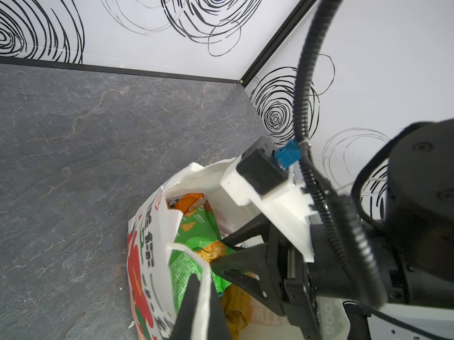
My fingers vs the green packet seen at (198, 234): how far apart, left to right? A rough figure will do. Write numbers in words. Left four millimetres
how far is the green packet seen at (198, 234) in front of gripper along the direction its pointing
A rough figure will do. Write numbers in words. One hundred seven millimetres
